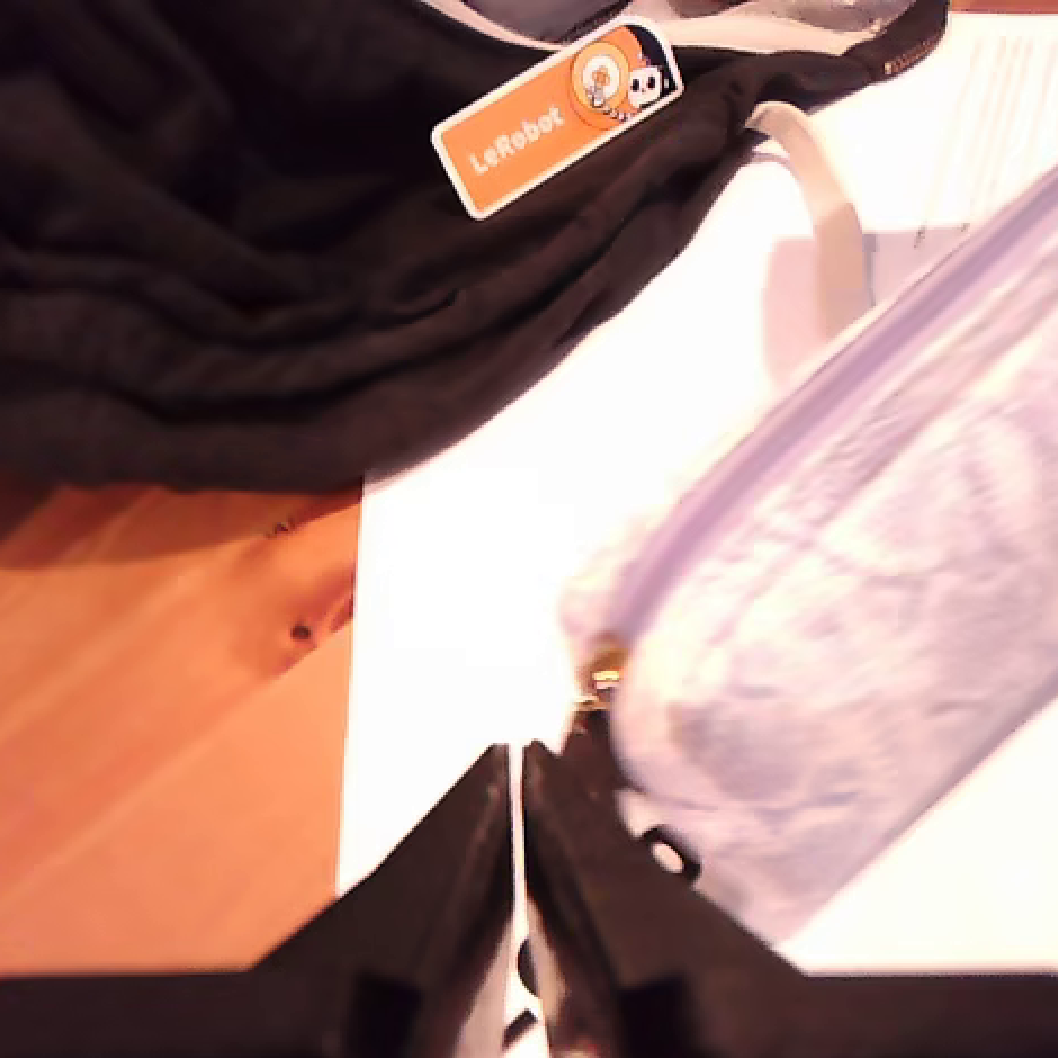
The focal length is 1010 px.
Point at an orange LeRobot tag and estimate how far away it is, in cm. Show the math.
Position in the image: (557, 115)
Edges: (451, 179), (667, 44)
Size in the image = sqrt((667 - 451)^2 + (179 - 44)^2) = 255 px
Physical size: about 10.0 cm
Depth = focal length * physical size / size in the image = 1010 * 10.0 / 255 = 39.6 cm
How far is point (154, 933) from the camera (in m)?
0.248
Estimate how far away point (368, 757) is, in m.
0.263
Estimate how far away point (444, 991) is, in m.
0.082
